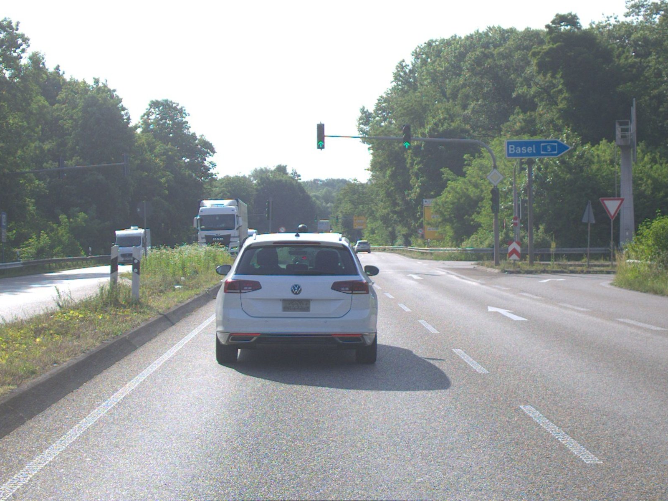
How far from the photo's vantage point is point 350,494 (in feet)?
27.2

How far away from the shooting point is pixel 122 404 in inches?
488

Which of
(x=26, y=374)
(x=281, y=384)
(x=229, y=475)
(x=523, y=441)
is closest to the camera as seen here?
(x=229, y=475)

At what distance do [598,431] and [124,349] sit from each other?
719 centimetres

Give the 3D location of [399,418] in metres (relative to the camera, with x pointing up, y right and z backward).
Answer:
(-1.36, 0.54, -11.67)

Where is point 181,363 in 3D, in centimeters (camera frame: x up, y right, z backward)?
(-127, -173, -1618)

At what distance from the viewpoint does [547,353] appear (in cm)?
1813

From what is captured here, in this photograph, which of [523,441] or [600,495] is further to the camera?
[523,441]

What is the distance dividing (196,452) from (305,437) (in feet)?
3.30

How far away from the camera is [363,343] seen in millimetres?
14438

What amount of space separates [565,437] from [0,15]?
238 ft

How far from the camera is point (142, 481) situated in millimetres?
8626

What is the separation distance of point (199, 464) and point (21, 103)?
7101 centimetres

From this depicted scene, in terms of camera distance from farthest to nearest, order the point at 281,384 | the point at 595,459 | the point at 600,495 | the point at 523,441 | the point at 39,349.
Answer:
the point at 39,349
the point at 281,384
the point at 523,441
the point at 595,459
the point at 600,495

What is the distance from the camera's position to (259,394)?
523 inches

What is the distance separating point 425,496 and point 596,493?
106 cm

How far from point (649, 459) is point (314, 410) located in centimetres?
345

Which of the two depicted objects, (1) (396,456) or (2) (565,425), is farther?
(2) (565,425)

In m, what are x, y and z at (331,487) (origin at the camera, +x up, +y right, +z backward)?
(-1.41, -0.02, -8.57)

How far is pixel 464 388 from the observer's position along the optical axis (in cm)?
1403

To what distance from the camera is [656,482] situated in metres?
8.85

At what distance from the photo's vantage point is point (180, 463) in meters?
9.33

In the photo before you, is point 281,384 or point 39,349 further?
point 39,349
